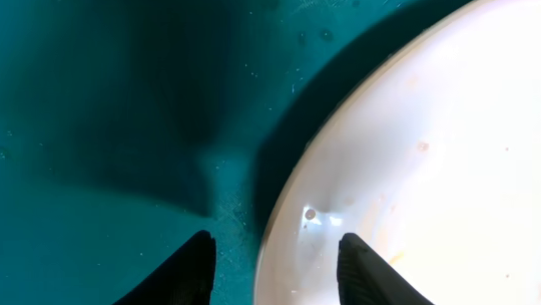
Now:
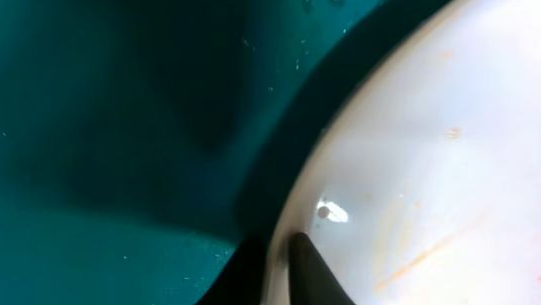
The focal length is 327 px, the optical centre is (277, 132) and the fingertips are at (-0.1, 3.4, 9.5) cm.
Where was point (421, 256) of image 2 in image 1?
[397, 255]
